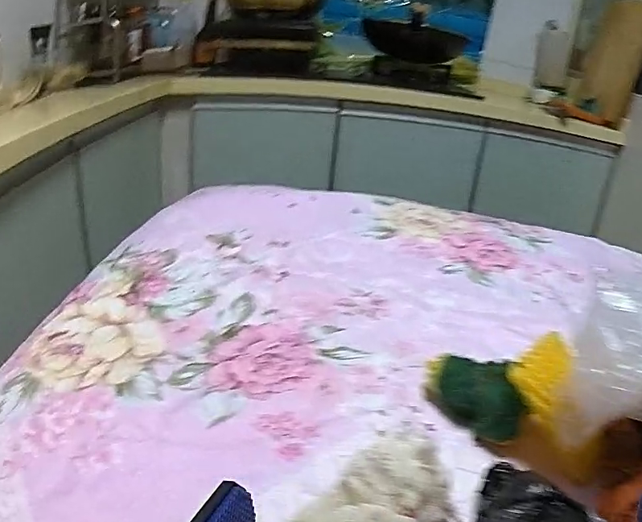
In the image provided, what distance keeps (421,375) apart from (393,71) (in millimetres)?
1250

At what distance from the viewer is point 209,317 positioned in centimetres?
35.8

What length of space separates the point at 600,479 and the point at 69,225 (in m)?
0.818

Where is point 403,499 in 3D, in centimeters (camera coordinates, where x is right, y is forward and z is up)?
(3.1, 18.3, -9.6)

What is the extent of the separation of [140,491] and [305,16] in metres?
1.348

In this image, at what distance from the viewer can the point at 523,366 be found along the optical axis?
23.2 cm

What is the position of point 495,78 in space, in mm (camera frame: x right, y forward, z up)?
(579, 1614, 671)

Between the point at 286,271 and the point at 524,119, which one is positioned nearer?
the point at 286,271

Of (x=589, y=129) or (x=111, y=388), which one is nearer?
(x=111, y=388)

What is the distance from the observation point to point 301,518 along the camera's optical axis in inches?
6.85

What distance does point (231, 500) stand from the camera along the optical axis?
9.9 centimetres

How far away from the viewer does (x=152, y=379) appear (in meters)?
0.296

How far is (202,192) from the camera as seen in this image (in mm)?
581

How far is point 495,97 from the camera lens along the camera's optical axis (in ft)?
4.397

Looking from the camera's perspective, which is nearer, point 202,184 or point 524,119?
point 524,119

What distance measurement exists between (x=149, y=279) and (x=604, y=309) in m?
0.341

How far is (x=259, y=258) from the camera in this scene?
441 millimetres

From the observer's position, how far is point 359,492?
6.93 inches

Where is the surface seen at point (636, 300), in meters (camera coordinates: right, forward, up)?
(0.128, 0.173, -0.012)

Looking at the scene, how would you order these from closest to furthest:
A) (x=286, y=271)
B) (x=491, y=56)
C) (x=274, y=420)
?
(x=274, y=420), (x=286, y=271), (x=491, y=56)

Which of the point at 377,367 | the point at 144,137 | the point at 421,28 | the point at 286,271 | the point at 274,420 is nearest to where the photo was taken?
the point at 274,420

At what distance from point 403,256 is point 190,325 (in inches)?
8.39

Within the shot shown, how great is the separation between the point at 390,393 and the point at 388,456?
0.098 meters
